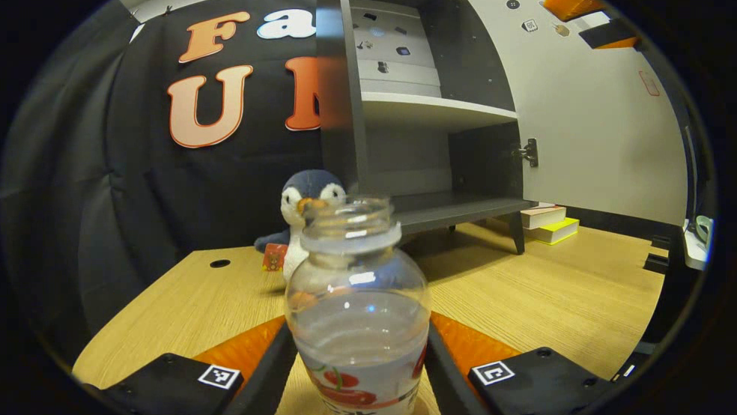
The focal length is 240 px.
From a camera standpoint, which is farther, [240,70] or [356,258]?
[240,70]

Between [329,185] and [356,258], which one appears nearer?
[356,258]

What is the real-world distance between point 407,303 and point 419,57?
2.605 ft

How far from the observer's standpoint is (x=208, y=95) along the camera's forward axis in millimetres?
575

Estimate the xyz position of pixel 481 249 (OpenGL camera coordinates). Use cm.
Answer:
(27.5, -11.5, -52.8)

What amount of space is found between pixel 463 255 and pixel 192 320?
0.557 m

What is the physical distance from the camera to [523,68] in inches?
12.97

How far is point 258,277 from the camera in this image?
452 millimetres

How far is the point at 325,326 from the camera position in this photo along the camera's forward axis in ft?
0.286

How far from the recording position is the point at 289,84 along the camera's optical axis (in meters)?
0.648

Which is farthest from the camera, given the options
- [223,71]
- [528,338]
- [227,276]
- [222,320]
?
[223,71]

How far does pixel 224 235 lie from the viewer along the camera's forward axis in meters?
0.672

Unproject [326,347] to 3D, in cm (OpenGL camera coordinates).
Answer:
(-1.7, -6.8, -8.6)

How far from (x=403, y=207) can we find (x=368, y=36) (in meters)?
0.607

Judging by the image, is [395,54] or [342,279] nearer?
[342,279]

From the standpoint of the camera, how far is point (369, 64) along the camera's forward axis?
0.565 metres

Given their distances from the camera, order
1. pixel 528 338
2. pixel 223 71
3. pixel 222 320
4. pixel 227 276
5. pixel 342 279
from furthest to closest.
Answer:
pixel 223 71
pixel 227 276
pixel 222 320
pixel 528 338
pixel 342 279

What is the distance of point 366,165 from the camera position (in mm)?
303

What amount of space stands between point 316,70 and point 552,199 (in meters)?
0.759

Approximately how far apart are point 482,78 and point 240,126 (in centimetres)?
70.6

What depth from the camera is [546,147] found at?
0.344 metres

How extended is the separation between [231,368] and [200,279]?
0.491m

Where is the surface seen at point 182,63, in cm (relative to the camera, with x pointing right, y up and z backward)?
(-65.8, 60.1, -50.7)
